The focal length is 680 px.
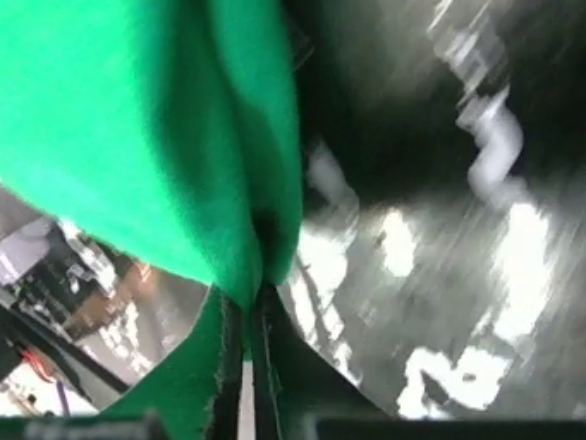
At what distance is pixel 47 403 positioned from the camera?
0.742 metres

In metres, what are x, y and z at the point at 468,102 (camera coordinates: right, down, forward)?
(0.026, -0.017, 0.100)

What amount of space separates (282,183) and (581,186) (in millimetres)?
51

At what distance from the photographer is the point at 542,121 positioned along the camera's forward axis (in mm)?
94

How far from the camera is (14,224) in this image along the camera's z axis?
1.135 feet

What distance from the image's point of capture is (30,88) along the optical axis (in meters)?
0.150

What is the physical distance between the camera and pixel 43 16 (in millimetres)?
127

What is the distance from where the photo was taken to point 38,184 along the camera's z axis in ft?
0.598

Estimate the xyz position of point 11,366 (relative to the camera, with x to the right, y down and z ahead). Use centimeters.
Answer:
(-26.2, 13.6, 61.1)

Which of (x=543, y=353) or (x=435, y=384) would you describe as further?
(x=435, y=384)

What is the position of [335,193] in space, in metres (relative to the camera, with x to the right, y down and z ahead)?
(0.009, -0.005, 0.138)

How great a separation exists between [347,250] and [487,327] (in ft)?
0.109

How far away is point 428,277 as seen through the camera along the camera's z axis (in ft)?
0.450

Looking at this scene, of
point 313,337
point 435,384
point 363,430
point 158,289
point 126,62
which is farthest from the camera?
point 158,289

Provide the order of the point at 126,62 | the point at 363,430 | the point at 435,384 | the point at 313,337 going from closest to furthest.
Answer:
the point at 363,430 < the point at 126,62 < the point at 435,384 < the point at 313,337

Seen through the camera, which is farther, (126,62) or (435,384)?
(435,384)

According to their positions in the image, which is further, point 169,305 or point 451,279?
point 169,305

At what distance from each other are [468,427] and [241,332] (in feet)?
0.265

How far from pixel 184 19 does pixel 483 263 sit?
0.067 meters

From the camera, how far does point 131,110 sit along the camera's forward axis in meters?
0.118

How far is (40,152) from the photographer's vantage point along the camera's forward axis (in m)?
0.167

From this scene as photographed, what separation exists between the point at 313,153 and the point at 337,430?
0.102m

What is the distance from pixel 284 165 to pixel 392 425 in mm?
90
